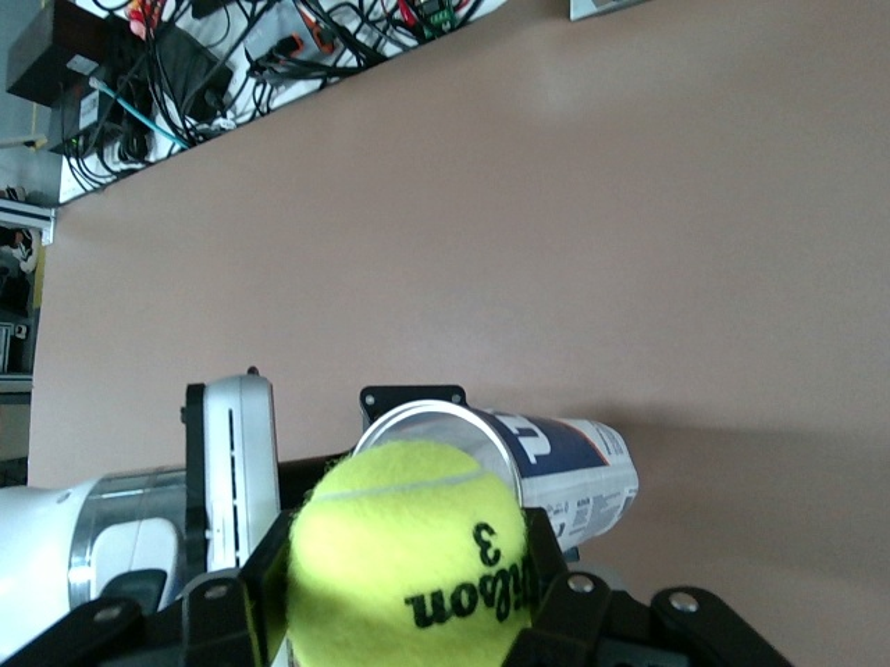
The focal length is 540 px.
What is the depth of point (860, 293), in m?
0.291
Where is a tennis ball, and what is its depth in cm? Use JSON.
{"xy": [409, 569], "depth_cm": 11.0}
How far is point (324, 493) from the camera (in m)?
0.126
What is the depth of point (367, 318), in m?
0.511
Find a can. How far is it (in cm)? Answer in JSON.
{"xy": [563, 466], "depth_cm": 18.9}
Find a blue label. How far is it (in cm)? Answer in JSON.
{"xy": [545, 445], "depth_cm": 18.6}
